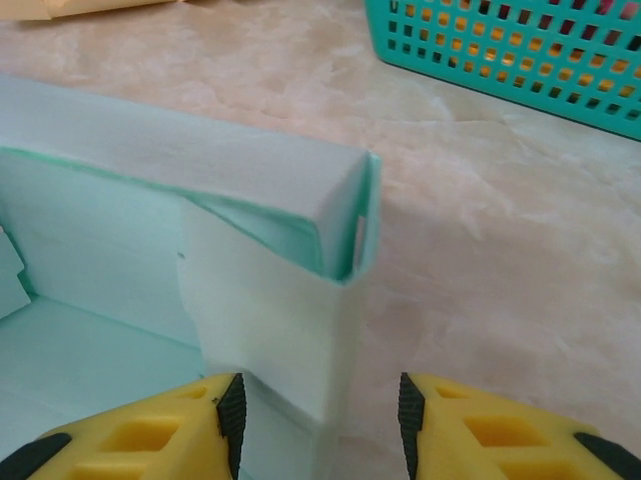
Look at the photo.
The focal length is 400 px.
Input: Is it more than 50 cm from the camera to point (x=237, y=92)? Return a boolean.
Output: False
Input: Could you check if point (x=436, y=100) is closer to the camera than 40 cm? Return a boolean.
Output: True
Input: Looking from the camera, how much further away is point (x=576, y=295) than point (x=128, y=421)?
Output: 11.1 cm.
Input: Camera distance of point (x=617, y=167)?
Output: 22.4 cm.
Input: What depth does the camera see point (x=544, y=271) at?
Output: 18.7 cm.
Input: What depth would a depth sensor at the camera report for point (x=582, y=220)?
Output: 20.3 cm.
